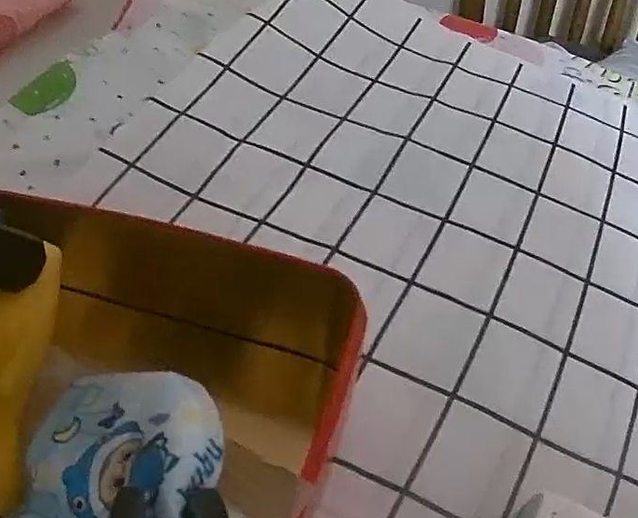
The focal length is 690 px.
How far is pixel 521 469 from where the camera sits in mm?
250

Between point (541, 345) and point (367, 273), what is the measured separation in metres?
0.084

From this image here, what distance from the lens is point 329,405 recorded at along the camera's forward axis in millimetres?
193

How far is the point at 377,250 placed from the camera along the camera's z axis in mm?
323

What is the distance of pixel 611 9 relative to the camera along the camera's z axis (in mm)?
941

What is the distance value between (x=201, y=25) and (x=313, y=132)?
0.148 meters

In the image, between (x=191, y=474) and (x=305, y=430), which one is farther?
(x=305, y=430)

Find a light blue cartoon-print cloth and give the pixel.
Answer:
[126,453]

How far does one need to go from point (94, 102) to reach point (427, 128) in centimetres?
19.7

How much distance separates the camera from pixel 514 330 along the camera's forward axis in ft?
0.970

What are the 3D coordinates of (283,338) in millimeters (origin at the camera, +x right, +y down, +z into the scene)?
(-13, 30, 261)

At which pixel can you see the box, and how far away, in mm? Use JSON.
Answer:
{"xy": [262, 307], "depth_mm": 253}

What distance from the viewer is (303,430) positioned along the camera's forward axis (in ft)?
0.836

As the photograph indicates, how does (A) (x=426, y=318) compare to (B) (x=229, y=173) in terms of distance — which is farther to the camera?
(B) (x=229, y=173)

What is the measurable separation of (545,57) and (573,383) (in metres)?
0.278

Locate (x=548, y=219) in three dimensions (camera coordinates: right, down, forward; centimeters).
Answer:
(12.0, -2.2, 34.6)

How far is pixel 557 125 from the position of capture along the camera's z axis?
403mm

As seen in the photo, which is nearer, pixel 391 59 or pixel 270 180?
pixel 270 180

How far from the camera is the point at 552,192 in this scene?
360 mm
